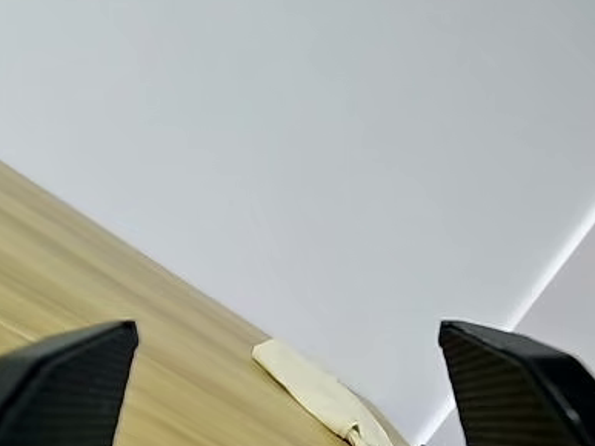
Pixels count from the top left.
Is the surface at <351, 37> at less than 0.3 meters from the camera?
nope
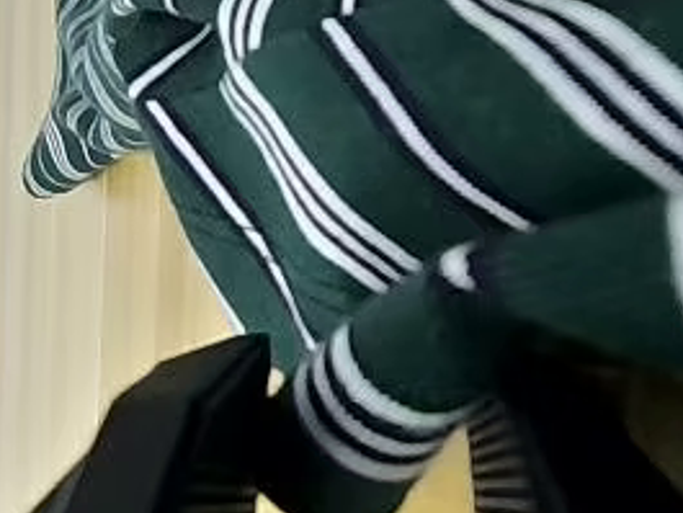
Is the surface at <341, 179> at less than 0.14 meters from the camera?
yep
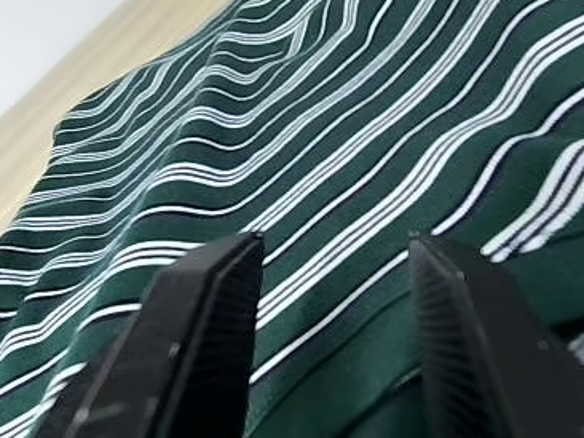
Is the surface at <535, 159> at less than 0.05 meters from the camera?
nope
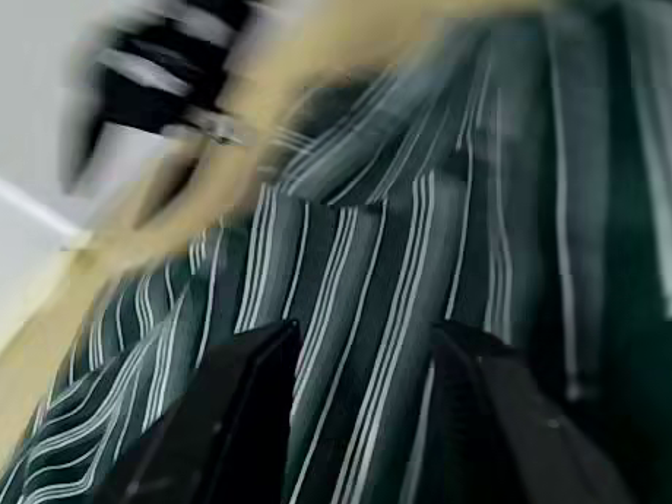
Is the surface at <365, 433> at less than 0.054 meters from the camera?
nope
